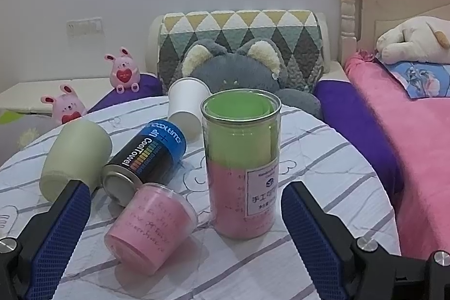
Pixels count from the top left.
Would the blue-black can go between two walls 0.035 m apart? no
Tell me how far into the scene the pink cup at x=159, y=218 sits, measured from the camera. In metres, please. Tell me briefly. The pink cup at x=159, y=218 sits about 0.240 m away.
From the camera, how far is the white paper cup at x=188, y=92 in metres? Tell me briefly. Close to 0.475 m.
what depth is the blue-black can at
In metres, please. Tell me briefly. It's about 0.328 m away.
